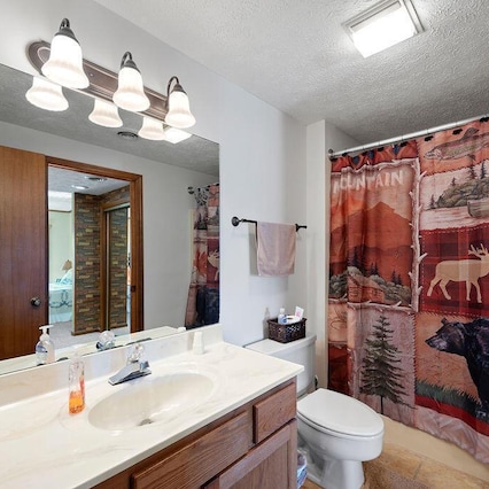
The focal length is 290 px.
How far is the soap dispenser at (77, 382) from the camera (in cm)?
96.3
